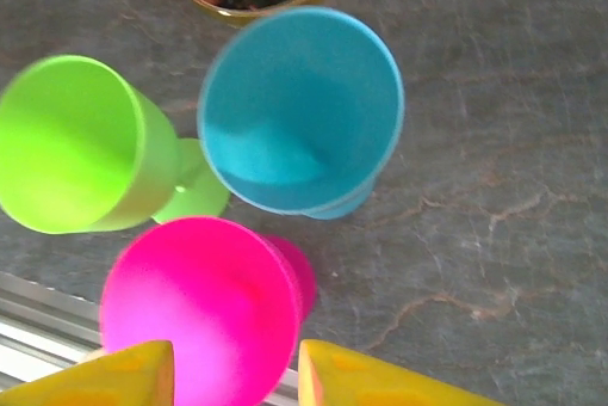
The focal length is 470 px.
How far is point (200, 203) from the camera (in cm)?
36.5
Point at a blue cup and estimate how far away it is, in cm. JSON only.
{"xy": [301, 114], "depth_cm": 26.8}
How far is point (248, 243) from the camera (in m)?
0.19
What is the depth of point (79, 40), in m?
0.41
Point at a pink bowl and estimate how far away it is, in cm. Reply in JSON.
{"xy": [200, 283], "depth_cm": 19.5}
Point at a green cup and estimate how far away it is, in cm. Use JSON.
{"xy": [84, 155], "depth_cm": 28.0}
